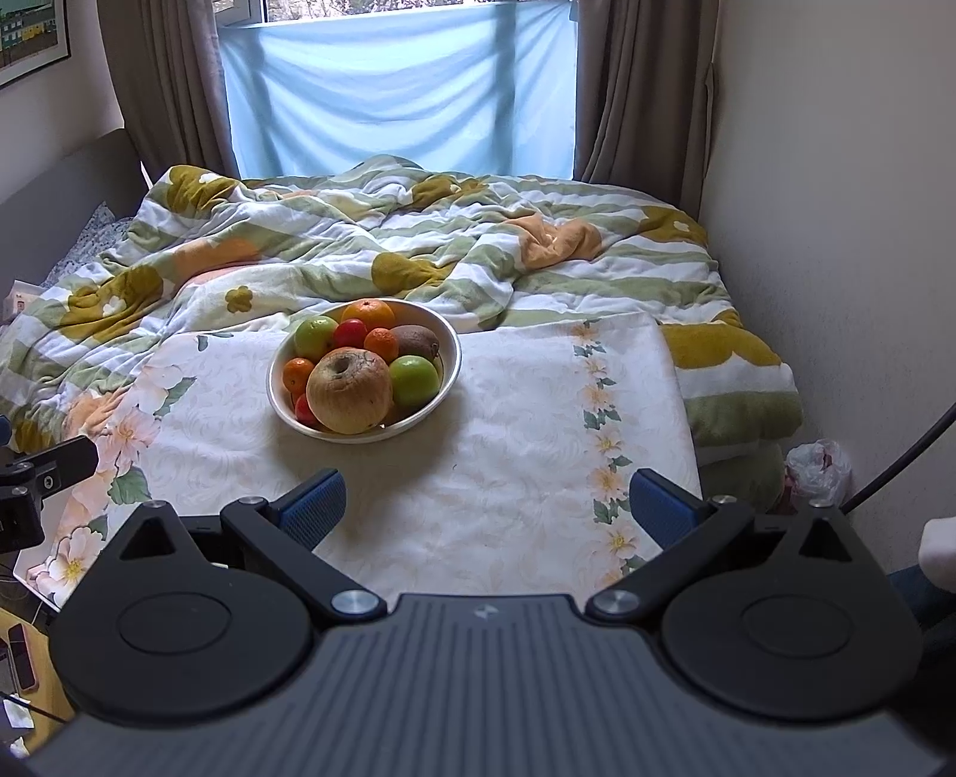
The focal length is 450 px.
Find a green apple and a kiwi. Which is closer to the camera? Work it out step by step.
Green apple: pixel (416, 384), depth ≈ 38.0 cm
Kiwi: pixel (416, 341), depth ≈ 42.1 cm
Comparison: 38.0 < 42.1
Closer to the camera: green apple
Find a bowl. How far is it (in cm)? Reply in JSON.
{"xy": [406, 311], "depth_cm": 47.9}
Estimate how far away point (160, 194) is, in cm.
95.4
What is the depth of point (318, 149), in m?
1.440
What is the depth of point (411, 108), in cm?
134.7
